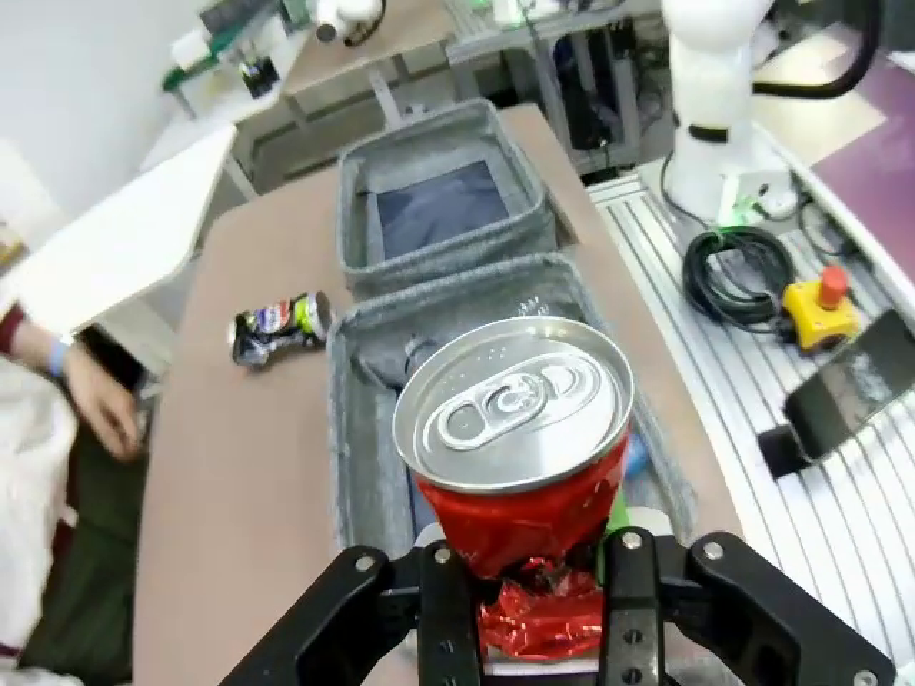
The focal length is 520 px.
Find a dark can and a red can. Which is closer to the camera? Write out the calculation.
Dark can: at (296, 322), depth ~ 54.9 cm
Red can: at (512, 418), depth ~ 10.2 cm
Comparison: 10.2 < 54.9
Closer: red can
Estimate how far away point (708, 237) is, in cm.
63.1
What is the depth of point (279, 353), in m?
0.588
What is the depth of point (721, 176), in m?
0.616
